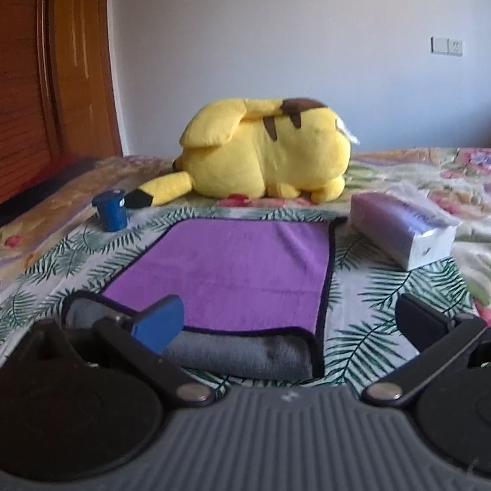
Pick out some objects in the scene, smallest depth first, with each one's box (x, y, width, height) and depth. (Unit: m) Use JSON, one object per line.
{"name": "purple and gray towel", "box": [102, 219, 232, 162], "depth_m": 0.371}
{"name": "purple tissue pack", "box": [350, 189, 108, 82], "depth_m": 0.389}
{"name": "blue cup", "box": [92, 189, 36, 43], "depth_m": 0.519}
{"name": "yellow plush toy", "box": [125, 98, 232, 110], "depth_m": 0.659}
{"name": "white wall socket", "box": [448, 39, 15, 18], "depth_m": 1.297}

